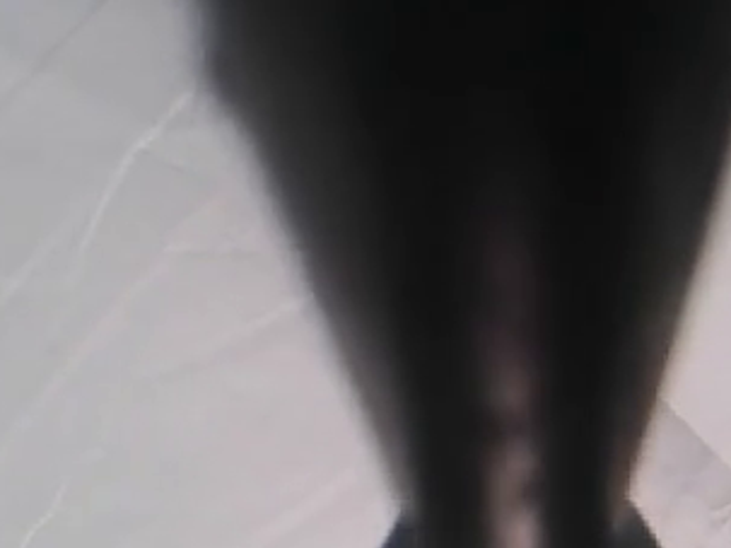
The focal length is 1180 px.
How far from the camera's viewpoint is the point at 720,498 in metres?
0.879

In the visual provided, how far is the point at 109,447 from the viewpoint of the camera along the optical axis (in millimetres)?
588

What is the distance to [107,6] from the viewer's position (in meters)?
0.495

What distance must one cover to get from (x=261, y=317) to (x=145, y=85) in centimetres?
13.7

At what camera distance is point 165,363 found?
58.4cm

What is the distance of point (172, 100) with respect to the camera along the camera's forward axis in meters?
0.526

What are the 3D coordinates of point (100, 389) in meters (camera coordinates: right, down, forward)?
(-0.122, 0.054, 0.572)

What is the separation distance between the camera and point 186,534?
636 mm

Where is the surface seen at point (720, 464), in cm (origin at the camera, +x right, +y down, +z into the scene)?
(26.3, 14.2, 85.9)

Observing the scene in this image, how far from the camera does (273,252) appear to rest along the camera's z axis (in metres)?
0.586

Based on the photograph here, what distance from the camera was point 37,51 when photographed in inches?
19.27
